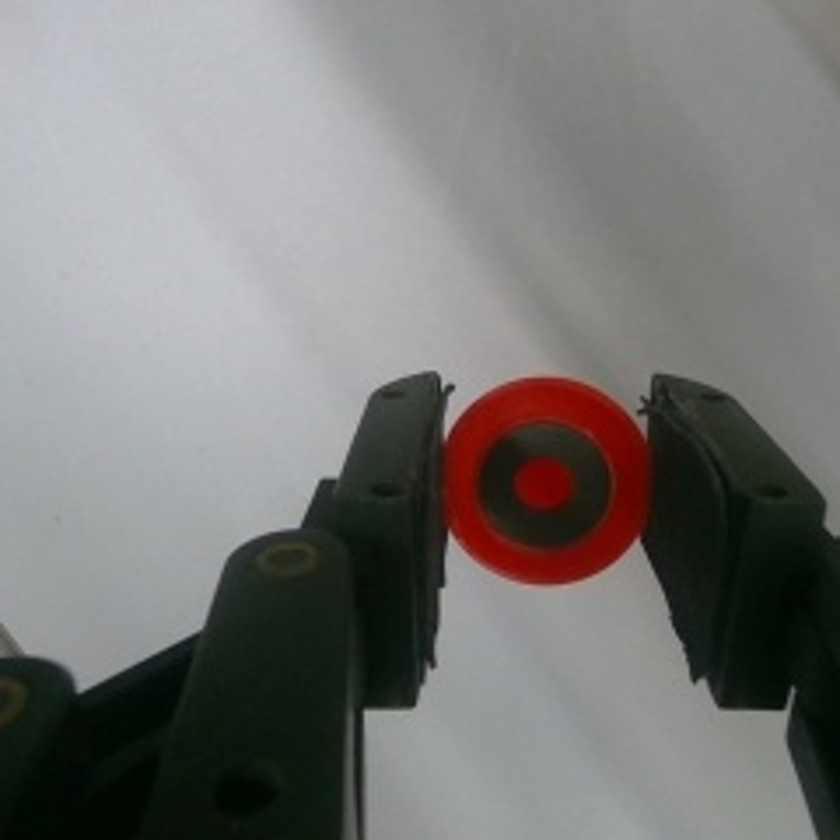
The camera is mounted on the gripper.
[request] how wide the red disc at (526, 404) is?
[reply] roughly 0.023 m
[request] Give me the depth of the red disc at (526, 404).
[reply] It's roughly 0.086 m from the lens.
